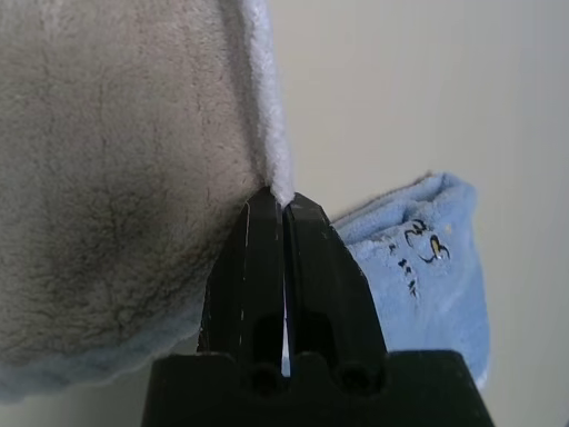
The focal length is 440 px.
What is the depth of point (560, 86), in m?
0.40
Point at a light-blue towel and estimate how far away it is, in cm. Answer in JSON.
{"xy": [428, 259], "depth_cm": 18.9}
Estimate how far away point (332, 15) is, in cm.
19.9
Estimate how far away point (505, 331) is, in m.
0.38
